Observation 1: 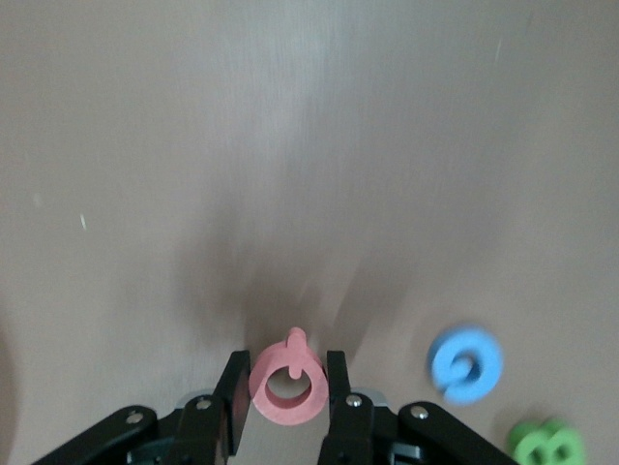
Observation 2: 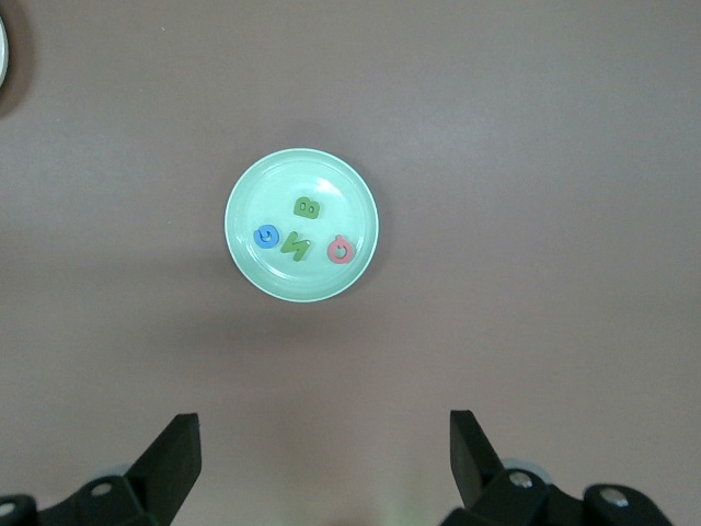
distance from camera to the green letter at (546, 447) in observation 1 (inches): 6.9
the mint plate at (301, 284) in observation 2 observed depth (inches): 22.6
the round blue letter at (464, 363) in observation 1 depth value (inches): 6.8
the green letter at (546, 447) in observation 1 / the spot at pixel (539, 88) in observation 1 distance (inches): 6.6
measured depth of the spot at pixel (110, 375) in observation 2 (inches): 24.2
